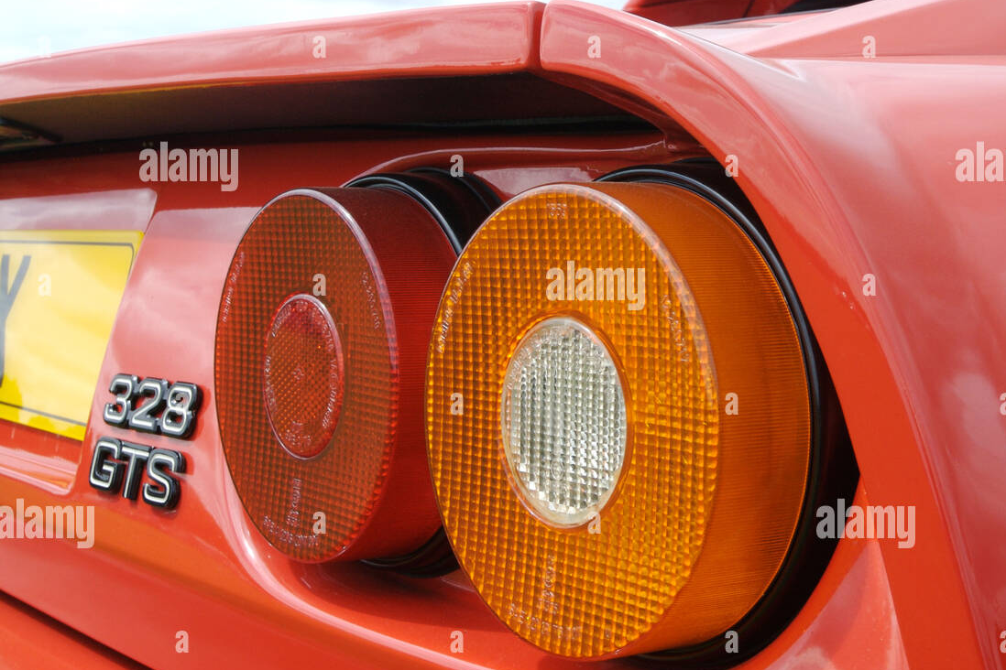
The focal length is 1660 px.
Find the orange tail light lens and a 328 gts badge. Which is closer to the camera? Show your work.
Orange tail light lens: pixel (616, 419), depth ≈ 58.3 cm
328 gts badge: pixel (146, 458), depth ≈ 81.8 cm
Compare the depths: 58.3 < 81.8
Closer to the camera: orange tail light lens
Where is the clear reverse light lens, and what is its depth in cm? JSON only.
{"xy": [563, 422], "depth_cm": 59.3}
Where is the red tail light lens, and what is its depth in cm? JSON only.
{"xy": [330, 372], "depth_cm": 68.8}
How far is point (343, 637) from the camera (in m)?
0.69
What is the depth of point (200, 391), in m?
0.80
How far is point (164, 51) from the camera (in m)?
0.76
